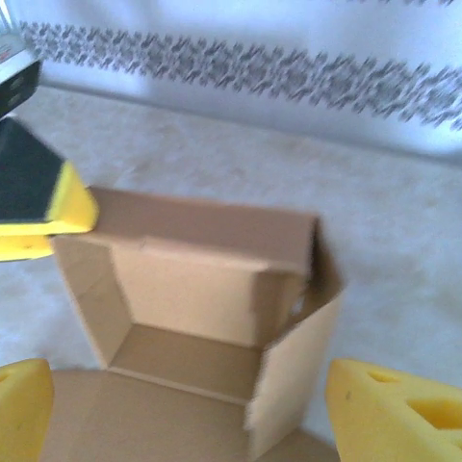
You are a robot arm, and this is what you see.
Operator: Work out how far left or right the box at pixel (208, 300) is from the claw.
Robot: Right 16 millimetres
Operator: tcp to the box at pixel (208, 300) along the approach axis, how far
[A] 173 millimetres
[B] 18 millimetres
[C] 82 millimetres
[D] 39 millimetres
Robot: A
